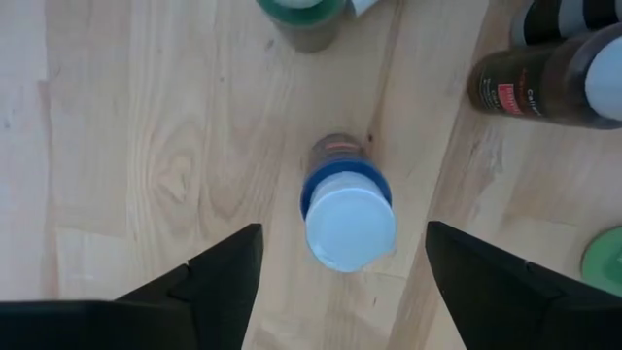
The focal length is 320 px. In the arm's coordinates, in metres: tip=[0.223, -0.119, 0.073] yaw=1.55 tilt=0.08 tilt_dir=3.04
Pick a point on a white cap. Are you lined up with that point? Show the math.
White cap: pixel (349, 211)
Going straight down, the gripper lands at: (342, 233)
Offset right in the image ≈ 0.000 m
Offset up in the image ≈ 0.016 m
Image right, in the arm's axes = (cos(yaw), sin(yaw)) = (cos(1.55), sin(1.55)) = (0.021, 1.000)
Image up, in the arm's axes = (-sin(yaw), cos(yaw)) = (-1.000, 0.021)
Move = offset right × image right + offset up × image up = 0.000 × (0.021, 1.000) + 0.016 × (-1.000, 0.021) = (-0.016, 0.000) m
Goal = tip + move = (0.223, -0.119) + (-0.016, 0.000) = (0.207, -0.119) m
Length of the move = √((-0.016)² + 0.000²) = 0.016 m
Lined up (within 0.02 m)? 0.016 < 0.02, so yes
